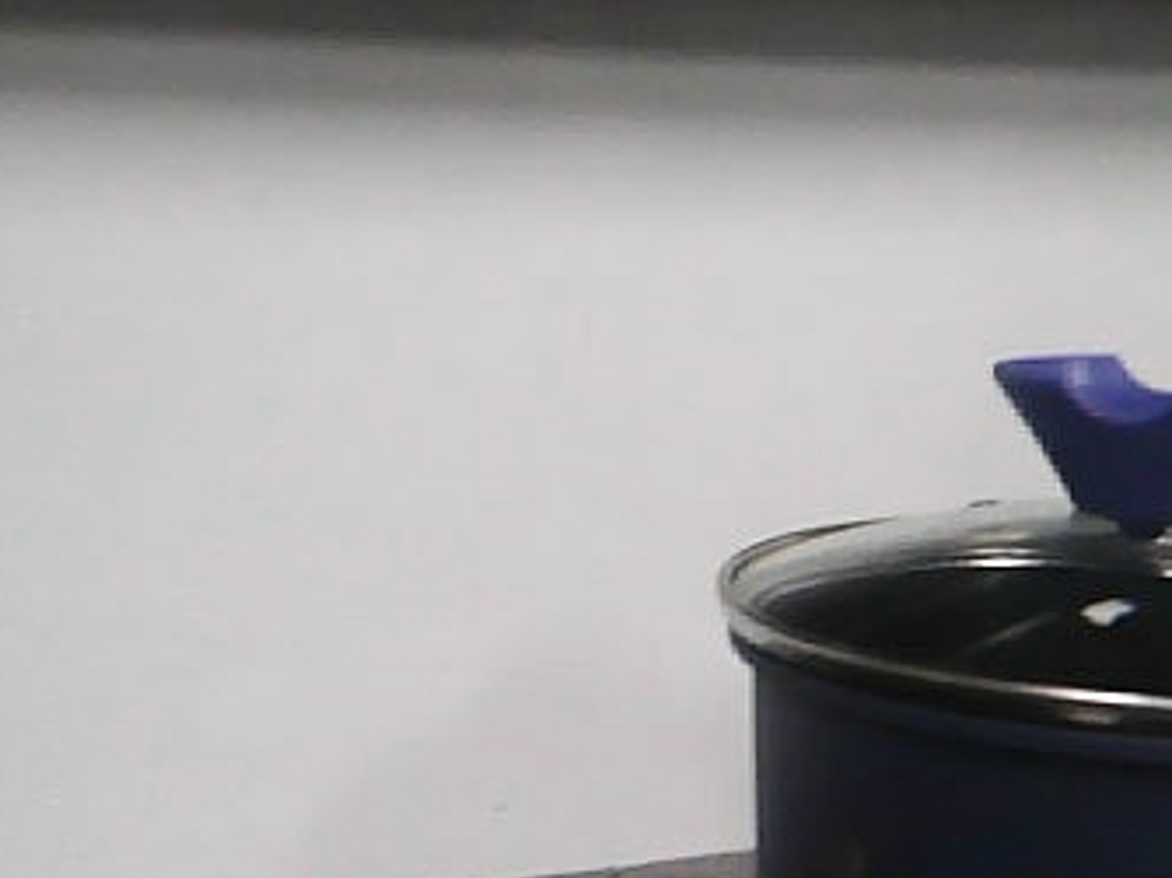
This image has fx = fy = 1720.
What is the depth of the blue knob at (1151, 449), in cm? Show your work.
True size ≈ 2.9 cm
Endpoints: (1147, 537), (1154, 387)
Size in the image = √((1154 - 1147)² + (537 - 387)²) = 150 px
Depth = focal length · true size / size in the image = 1720 · 2.9 / 150 = 33.3 cm
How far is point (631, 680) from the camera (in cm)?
58.6
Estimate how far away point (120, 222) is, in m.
0.51
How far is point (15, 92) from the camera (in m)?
0.50
